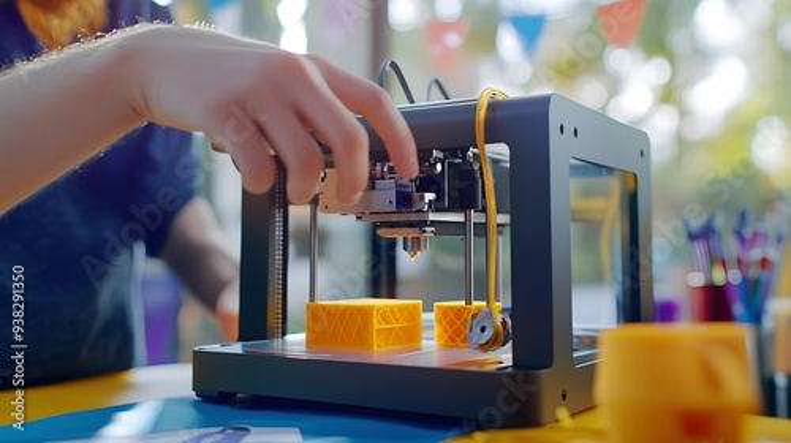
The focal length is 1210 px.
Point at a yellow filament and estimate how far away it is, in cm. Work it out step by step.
Pixel: (491, 208)
Edge pixels: (484, 90), (494, 347)
Span in pixels = √((494 - 484)² + (347 - 90)²) = 257 px
Actual span ≈ 13.2 cm
Depth = focal length × actual span / span in pixels = 1210 × 13.2 / 257 = 62.1 cm
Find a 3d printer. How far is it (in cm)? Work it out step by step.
Pixel: (450, 201)
Edge pixels: (193, 388), (649, 185)
Span in pixels = √((649 - 193)² + (388 - 185)²) = 499 px
Actual span ≈ 26.5 cm
Depth = focal length × actual span / span in pixels = 1210 × 26.5 / 499 = 64.3 cm
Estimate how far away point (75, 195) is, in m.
0.790
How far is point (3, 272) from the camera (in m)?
0.731
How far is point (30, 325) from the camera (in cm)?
76.1
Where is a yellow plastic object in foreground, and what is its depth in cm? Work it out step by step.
Pixel: (364, 323)
Edge pixels: (307, 325), (421, 323)
Span in pixels = √((421 - 307)² + (325 - 323)²) = 114 px
Actual span ≈ 6.5 cm
Depth = focal length × actual span / span in pixels = 1210 × 6.5 / 114 = 69.0 cm
